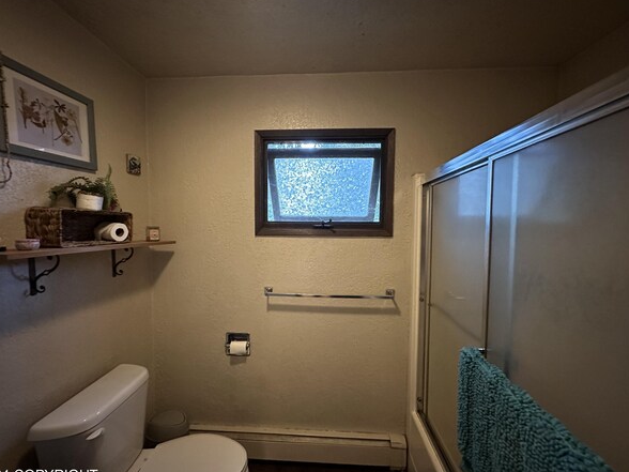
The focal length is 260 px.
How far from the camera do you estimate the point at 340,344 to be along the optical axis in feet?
5.10

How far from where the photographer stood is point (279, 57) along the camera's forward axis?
1.36 meters

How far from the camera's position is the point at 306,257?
61.1 inches

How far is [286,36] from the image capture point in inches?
48.1

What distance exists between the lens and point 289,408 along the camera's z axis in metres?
1.57

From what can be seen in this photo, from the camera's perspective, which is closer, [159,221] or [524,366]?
[524,366]

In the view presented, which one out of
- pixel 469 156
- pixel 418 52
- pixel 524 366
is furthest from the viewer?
pixel 418 52

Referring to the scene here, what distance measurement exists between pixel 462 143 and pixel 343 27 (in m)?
0.87

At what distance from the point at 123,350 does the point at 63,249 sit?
76 cm

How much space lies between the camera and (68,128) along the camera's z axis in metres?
1.09

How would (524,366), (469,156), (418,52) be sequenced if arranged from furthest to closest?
1. (418,52)
2. (469,156)
3. (524,366)

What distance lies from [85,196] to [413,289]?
1624 mm

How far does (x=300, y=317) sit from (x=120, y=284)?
99 centimetres

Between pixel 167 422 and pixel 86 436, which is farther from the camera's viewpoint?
pixel 167 422

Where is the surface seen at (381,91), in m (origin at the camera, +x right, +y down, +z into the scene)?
(0.37, -0.81, 1.51)

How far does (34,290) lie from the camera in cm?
94

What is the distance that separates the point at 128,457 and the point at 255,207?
4.22 ft

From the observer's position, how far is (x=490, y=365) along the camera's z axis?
0.83 metres

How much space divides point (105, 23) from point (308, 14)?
2.88ft

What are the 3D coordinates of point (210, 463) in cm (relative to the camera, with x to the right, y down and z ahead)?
(-43, 95, 106)

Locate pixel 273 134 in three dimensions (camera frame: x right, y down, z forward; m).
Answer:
(-0.24, -0.59, 1.55)

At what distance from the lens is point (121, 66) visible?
1.38m

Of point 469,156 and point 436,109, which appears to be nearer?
point 469,156
